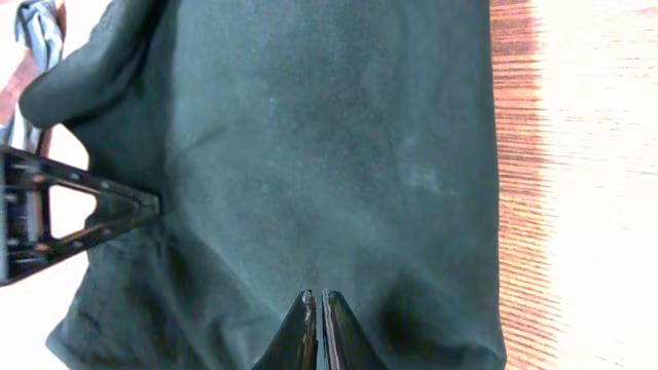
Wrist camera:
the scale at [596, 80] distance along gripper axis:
Not found
